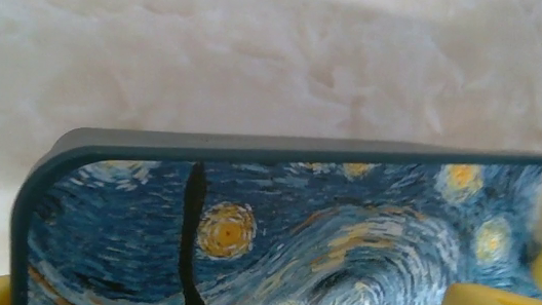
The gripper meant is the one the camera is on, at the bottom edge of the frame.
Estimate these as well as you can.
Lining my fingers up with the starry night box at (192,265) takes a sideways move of 1.0 cm to the left.
